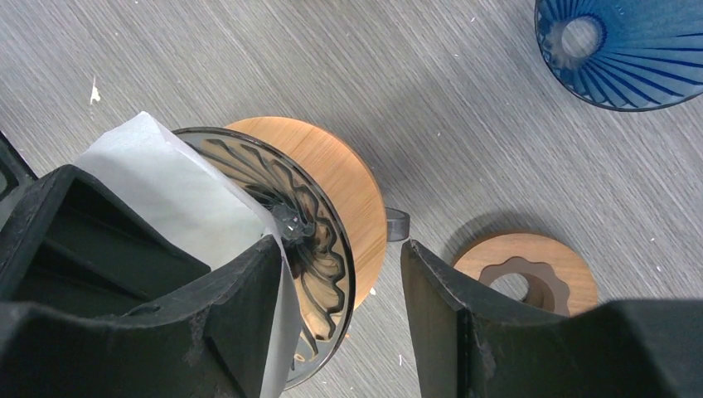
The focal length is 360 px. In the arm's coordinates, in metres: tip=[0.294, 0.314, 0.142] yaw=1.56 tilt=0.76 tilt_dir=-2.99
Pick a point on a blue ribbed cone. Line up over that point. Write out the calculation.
Blue ribbed cone: pixel (640, 70)
Going straight down, the gripper lands at: (350, 231)
Offset right in the image ≈ 0.149 m
Offset up in the image ≈ 0.083 m
Image right, in the arm's axes = (cos(yaw), sin(yaw)) = (cos(1.56), sin(1.56)) = (0.011, 1.000)
Image up, in the arm's axes = (-sin(yaw), cos(yaw)) = (-1.000, 0.011)
Move = offset right × image right + offset up × image up = 0.149 × (0.011, 1.000) + 0.083 × (-1.000, 0.011) = (-0.081, 0.150) m
Target = tip + move = (0.294, 0.314) + (-0.081, 0.150) = (0.213, 0.464) m
Distance to move = √((-0.081)² + 0.150²) = 0.170 m
Lined up already (within 0.02 m)? 0.170 ≥ 0.02, so no
